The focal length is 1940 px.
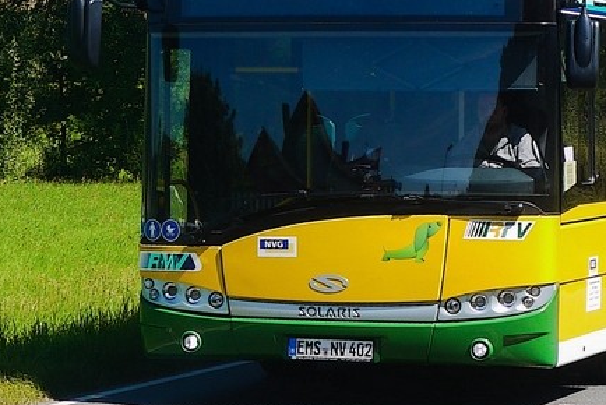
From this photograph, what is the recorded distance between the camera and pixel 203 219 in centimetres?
1244

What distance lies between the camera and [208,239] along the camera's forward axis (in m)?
12.4

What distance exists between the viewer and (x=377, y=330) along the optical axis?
1210cm

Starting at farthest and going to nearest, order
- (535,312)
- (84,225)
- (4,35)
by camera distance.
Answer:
(4,35) > (84,225) > (535,312)

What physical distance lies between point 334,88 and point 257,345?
1.70m

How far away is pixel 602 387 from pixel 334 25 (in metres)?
3.29

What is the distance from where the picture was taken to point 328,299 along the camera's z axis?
12171 millimetres

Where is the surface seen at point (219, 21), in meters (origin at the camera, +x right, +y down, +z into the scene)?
(-0.53, -1.16, 12.45)

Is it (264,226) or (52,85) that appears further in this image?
(52,85)

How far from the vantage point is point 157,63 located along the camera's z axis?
12657 mm

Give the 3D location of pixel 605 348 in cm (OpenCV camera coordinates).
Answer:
(202, 98, 1298)

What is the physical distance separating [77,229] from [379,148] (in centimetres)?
1785

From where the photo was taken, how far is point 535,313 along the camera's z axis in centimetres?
1194

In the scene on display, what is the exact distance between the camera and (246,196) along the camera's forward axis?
12.3 metres

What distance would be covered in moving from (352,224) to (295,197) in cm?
41

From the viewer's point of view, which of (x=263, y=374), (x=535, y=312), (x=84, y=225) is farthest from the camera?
(x=84, y=225)

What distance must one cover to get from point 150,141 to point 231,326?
50.9 inches

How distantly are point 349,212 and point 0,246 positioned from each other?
1422cm

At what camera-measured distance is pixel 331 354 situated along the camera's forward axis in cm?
1219

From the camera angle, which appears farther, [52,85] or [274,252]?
[52,85]

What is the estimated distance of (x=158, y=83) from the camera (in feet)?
41.6

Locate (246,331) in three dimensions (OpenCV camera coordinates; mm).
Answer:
(-355, 814, 12377)

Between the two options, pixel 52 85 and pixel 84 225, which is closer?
pixel 84 225
